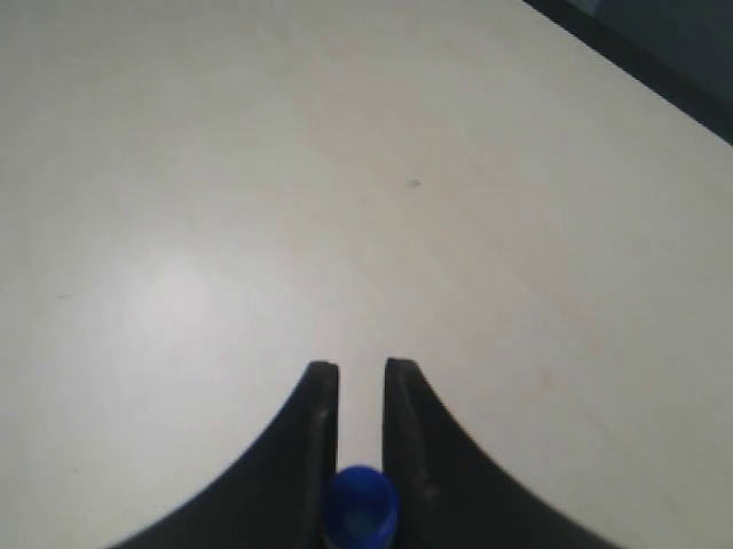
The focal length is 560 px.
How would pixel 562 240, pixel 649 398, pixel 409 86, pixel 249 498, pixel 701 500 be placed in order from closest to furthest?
pixel 249 498 < pixel 701 500 < pixel 649 398 < pixel 562 240 < pixel 409 86

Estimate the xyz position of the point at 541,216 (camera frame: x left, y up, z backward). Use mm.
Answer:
(-99, 19, -319)

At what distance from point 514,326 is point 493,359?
0.071 feet

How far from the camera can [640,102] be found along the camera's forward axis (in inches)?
14.86

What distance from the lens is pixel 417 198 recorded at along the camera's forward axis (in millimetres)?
332

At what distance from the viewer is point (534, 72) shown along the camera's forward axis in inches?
15.91

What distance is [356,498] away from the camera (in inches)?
3.86

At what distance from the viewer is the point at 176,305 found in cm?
29.2

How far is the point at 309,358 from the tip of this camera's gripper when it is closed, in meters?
0.15

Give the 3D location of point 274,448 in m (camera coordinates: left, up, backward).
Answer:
(0.013, -0.029, -0.082)

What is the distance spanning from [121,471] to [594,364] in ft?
0.70

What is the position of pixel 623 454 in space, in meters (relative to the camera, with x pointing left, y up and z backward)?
(-0.107, -0.084, -0.235)

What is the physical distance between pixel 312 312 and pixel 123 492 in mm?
112

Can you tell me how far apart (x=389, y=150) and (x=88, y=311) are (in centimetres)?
19.6

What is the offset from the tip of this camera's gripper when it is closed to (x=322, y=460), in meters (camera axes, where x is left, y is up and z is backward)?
(0.006, 0.001, 0.038)

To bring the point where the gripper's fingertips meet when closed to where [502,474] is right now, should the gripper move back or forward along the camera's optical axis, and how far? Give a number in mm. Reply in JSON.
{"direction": "back", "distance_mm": 43}

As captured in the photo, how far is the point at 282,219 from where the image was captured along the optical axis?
0.33 meters

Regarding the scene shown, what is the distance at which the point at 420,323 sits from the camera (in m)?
0.28

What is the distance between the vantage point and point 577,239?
307 mm

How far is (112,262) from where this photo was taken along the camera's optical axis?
0.31 metres

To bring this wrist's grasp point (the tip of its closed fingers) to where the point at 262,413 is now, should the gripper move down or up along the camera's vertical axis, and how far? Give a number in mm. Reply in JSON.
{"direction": "down", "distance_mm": 41}

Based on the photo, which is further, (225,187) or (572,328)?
(225,187)

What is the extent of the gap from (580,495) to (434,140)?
0.728ft

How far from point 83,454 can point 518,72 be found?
35.4 centimetres

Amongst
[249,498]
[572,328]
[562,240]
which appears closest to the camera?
[249,498]

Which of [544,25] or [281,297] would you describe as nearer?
[281,297]
